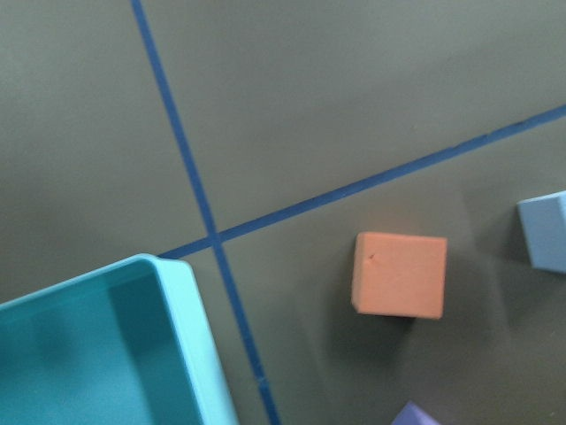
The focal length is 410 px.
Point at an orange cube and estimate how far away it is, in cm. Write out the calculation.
Pixel: (400, 273)
Endpoints: (396, 315), (402, 235)
Size in the image = √((402 − 396)² + (315 − 235)²) = 80 px
Real size ≈ 6.2 cm
Depth = focal length × real size / size in the image = 410 × 6.2 / 80 = 31.8 cm
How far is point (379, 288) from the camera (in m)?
0.319
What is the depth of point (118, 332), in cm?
38.4
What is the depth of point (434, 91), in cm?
38.3
